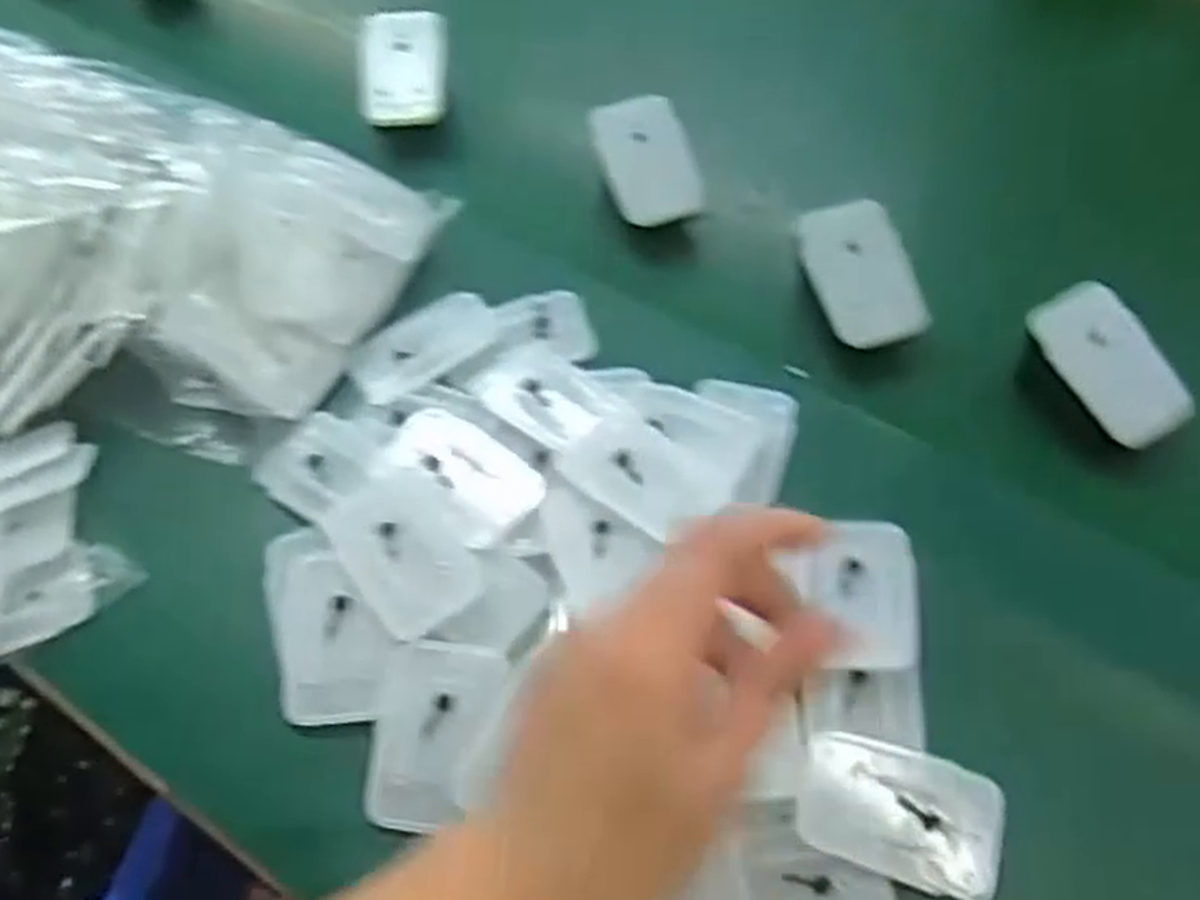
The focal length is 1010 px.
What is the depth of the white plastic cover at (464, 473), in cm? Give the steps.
Opposite edges: (401, 421), (524, 524)
Real size ≈ 6.8 cm
Apparent size = sqrt((524 - 401)^2 + (524 - 421)^2) = 160 px
Depth = focal length * real size / apparent size = 1010 * 6.8 / 160 = 42.9 cm
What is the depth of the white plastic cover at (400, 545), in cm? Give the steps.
Opposite edges: (366, 480), (450, 619)
Real size ≈ 6.6 cm
Apparent size = sqrt((450 - 366)^2 + (619 - 480)^2) = 162 px
Depth = focal length * real size / apparent size = 1010 * 6.6 / 162 = 41.1 cm
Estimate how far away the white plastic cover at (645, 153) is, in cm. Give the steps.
Opposite edges: (623, 99), (667, 225)
Real size ≈ 6.7 cm
Apparent size = sqrt((667 - 623)^2 + (225 - 99)^2) = 133 px
Depth = focal length * real size / apparent size = 1010 * 6.7 / 133 = 50.9 cm
